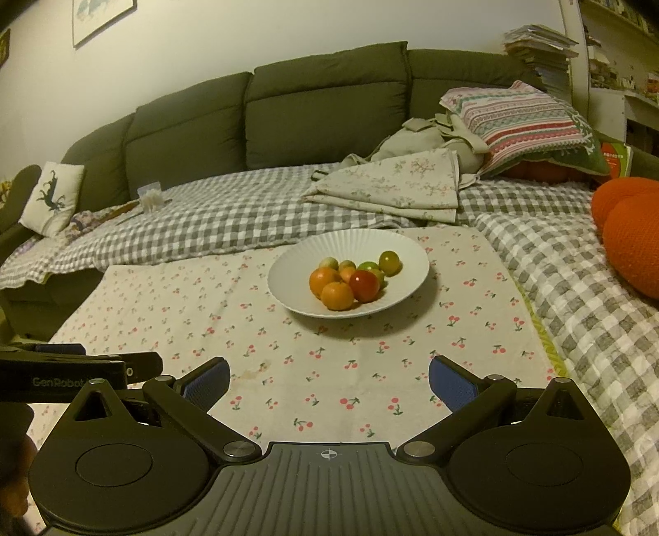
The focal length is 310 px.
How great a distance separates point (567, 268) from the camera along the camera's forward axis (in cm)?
28.3

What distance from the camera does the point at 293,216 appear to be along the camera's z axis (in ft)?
1.865

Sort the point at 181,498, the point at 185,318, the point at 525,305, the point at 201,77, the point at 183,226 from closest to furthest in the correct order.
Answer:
1. the point at 181,498
2. the point at 525,305
3. the point at 185,318
4. the point at 183,226
5. the point at 201,77

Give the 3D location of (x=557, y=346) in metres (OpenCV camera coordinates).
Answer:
(0.234, 0.063, 0.250)

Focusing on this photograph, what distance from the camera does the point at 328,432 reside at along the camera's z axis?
0.244m

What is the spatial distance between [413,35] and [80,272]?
1445mm

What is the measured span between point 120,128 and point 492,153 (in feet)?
4.933

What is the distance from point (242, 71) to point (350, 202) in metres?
0.991

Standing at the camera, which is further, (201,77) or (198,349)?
(201,77)

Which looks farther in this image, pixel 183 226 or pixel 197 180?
pixel 197 180

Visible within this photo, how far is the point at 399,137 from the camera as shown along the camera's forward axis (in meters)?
0.764

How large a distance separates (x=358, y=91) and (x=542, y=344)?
0.941 metres

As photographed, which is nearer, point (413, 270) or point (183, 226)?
point (413, 270)

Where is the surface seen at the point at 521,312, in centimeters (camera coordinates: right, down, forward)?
(21.4, 3.0, 29.5)

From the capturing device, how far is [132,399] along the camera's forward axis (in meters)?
0.073

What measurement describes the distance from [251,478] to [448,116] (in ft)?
2.970

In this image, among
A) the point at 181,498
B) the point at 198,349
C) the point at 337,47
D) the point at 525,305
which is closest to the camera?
the point at 181,498

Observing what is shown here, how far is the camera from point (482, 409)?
69 mm

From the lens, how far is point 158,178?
3.452ft

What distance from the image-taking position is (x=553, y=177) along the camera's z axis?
561 millimetres

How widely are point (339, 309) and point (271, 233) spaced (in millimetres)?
276

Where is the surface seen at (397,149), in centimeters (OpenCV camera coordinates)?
(16.9, -34.2, 71.0)

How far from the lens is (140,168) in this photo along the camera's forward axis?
1053 millimetres
